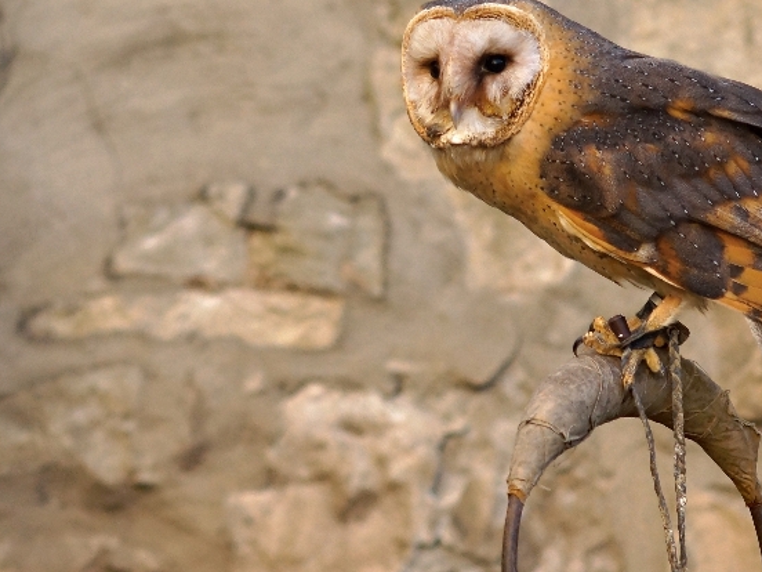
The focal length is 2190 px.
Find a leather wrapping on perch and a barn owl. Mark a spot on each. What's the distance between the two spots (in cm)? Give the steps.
Leather wrapping on perch: pixel (608, 402), depth ≈ 110.0 cm
Barn owl: pixel (674, 183), depth ≈ 119.3 cm
Gap in the image plane ≈ 12.0 cm
Depth gap = 119.3 - 110.0 = 9.3 cm
Total distance = √(gap in the image plane² + depth gap²) = √(12.0² + 9.3²) = 15.2 cm
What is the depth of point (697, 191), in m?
1.19
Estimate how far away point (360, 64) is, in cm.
143.4
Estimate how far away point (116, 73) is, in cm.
143.3
